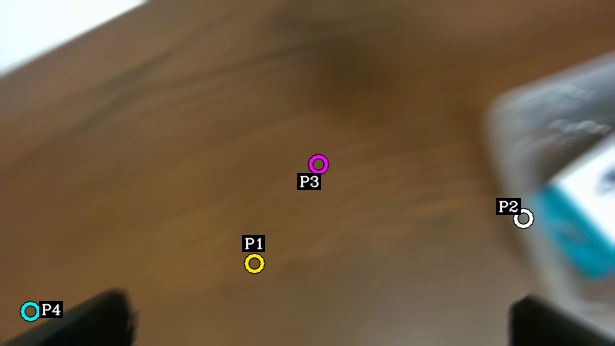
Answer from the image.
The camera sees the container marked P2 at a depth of 32.5cm.
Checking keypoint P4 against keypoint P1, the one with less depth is keypoint P1.
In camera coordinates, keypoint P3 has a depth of 38.9cm.
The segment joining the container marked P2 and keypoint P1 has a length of 25.4cm.
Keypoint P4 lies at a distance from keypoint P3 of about 39.5cm.
